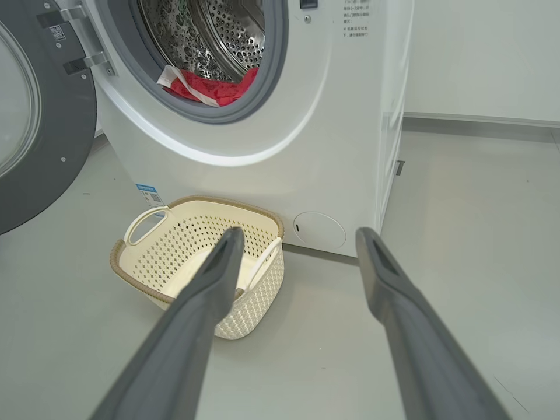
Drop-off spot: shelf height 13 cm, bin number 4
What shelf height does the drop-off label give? 13 cm
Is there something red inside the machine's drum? Yes, red fabric.
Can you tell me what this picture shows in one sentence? A white front-loading washing machine stands open with red fabric inside, and a cream laundry basket sits on the grey floor in front of it, with two gripper fingers in the foreground.
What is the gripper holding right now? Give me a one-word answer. Nothing
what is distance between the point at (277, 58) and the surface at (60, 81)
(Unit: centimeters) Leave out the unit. 35.5
